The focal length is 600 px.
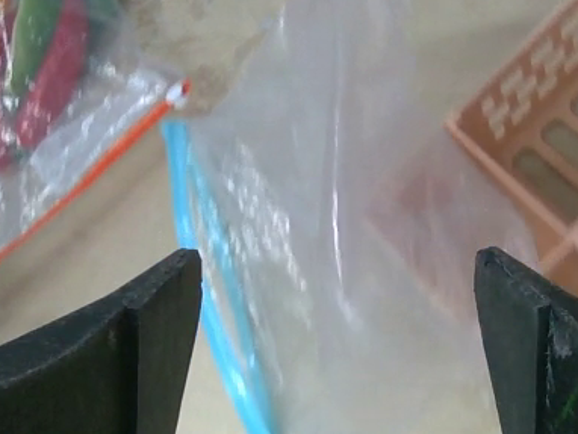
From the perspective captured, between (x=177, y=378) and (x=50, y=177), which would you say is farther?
(x=50, y=177)

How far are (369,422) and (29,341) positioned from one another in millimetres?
298

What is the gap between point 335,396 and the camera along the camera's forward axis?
1.218 ft

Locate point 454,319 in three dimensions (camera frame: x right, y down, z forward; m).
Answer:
(0.076, 0.047, 0.267)

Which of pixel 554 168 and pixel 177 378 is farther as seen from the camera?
pixel 554 168

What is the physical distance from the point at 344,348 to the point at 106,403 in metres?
0.294

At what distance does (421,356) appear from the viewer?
0.352m

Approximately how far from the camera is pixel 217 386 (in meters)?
0.411

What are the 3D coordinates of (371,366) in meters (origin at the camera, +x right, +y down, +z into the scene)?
(0.051, 0.092, 0.365)

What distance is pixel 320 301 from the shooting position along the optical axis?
1.276ft

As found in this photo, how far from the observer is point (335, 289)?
0.386m

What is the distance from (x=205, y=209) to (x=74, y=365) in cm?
33.5

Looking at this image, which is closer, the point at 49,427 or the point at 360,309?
the point at 49,427

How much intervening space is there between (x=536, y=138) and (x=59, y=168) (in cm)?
37.8

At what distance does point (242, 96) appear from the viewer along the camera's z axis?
43.6 cm

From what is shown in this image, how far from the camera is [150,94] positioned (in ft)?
1.541

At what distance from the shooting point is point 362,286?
0.378 m

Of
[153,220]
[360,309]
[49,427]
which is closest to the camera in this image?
[49,427]

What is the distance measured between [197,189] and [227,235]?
1.49 inches

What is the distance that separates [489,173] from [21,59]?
1.328 ft

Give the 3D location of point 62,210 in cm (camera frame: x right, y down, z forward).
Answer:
(-18.7, -0.5, 51.1)

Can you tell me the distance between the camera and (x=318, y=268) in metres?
0.393

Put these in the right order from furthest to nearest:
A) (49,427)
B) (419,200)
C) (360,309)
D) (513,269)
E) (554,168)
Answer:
(360,309) > (554,168) > (419,200) > (513,269) > (49,427)
